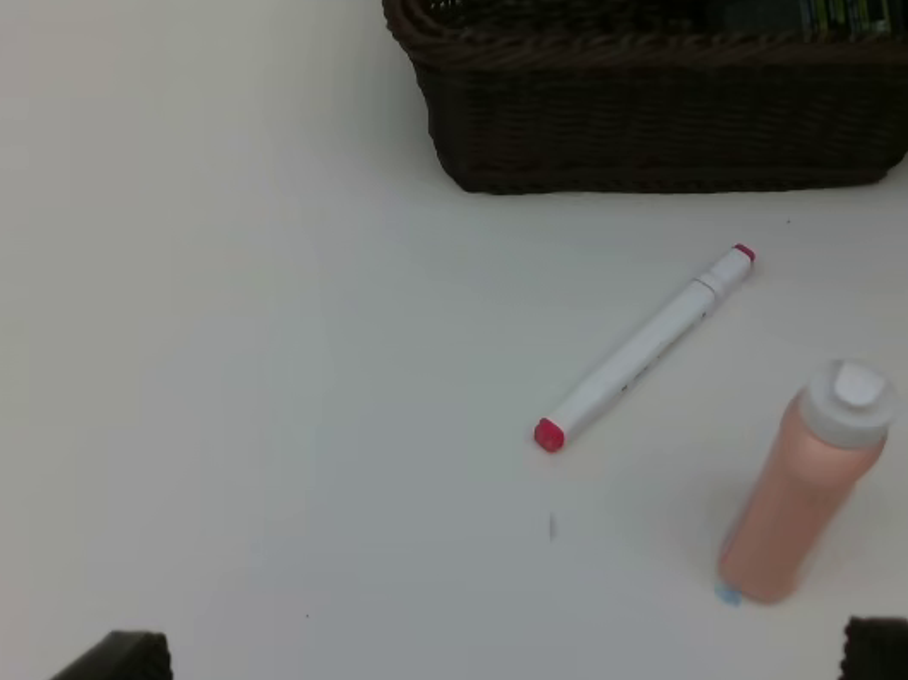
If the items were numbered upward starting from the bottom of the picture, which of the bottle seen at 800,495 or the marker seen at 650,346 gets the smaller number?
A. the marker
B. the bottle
B. the bottle
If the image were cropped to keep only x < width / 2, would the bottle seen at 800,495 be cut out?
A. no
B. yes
B. yes
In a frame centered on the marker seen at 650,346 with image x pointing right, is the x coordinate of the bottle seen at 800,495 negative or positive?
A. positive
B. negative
A. positive
